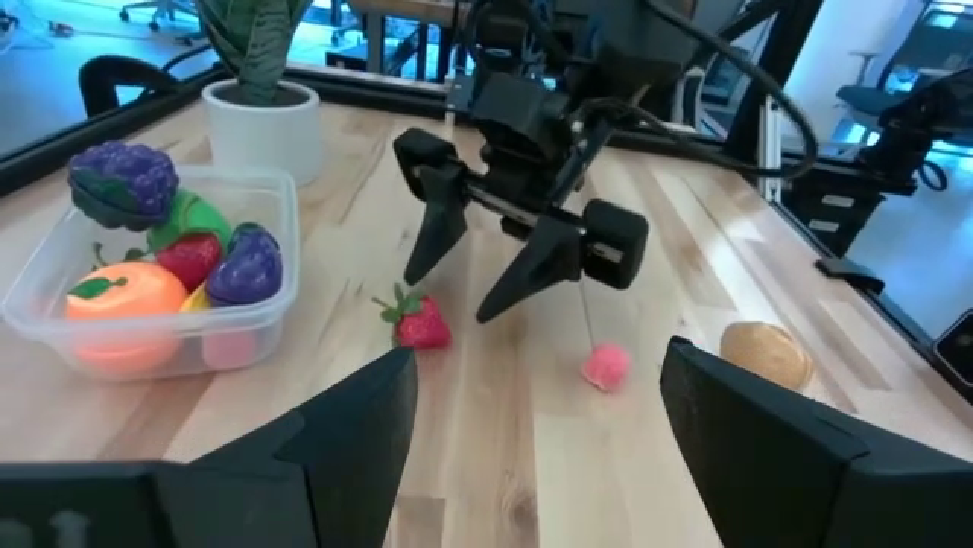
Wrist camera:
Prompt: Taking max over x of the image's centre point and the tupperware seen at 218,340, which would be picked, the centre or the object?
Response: The centre

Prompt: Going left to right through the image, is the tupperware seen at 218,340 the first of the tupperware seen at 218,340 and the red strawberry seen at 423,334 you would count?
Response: Yes

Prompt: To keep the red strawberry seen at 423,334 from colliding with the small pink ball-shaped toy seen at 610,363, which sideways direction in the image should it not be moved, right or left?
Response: Right

